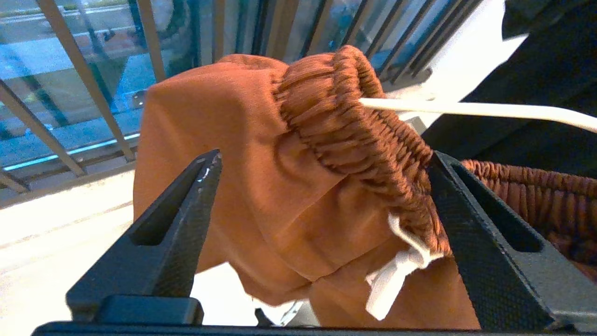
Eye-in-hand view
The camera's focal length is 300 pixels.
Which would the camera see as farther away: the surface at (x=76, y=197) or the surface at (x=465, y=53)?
surface at (x=465, y=53)
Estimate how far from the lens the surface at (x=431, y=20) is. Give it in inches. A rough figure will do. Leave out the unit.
44
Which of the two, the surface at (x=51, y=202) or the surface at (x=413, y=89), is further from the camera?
surface at (x=413, y=89)
